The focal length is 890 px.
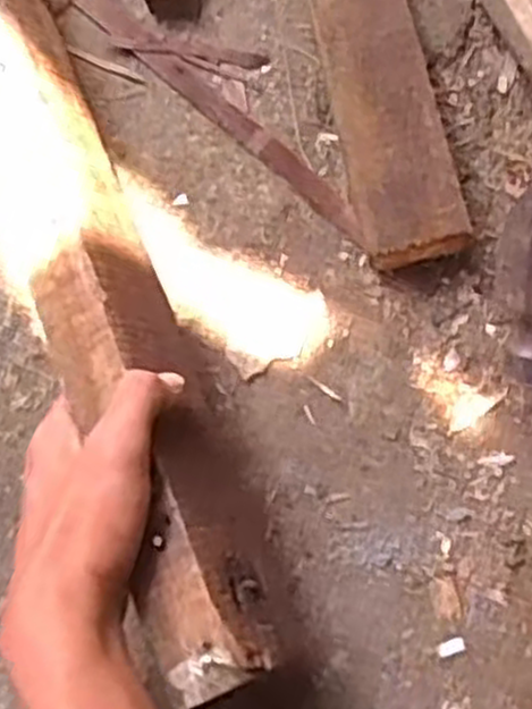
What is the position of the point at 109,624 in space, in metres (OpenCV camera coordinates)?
(-0.060, 0.103, 0.368)

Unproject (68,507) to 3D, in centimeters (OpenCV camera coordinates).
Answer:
(-7.9, 6.0, 37.6)

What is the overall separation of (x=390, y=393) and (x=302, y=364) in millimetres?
53

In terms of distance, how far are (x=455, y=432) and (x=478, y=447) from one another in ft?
0.048

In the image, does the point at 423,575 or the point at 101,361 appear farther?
the point at 423,575

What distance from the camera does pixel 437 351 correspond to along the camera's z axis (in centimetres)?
51.0

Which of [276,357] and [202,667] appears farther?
[276,357]

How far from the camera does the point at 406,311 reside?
20.31 inches

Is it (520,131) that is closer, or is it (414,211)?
(414,211)

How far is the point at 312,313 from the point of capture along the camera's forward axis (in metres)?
0.519

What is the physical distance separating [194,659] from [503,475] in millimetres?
200

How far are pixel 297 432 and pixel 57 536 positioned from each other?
6.60 inches

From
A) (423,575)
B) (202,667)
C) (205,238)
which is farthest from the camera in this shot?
(205,238)

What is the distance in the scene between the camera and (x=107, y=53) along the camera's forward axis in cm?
57.1

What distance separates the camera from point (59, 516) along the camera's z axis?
375 mm

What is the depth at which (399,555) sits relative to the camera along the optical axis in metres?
0.487

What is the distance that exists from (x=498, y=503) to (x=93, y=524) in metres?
0.228

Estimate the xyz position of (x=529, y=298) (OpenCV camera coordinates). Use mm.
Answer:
(127, -27, 427)

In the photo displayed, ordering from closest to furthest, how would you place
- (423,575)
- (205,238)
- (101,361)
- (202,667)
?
(202,667), (101,361), (423,575), (205,238)

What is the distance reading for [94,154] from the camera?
0.491 m

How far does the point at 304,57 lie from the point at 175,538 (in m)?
0.322

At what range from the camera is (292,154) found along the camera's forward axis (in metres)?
0.544

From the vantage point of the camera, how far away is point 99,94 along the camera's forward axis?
1.861 ft
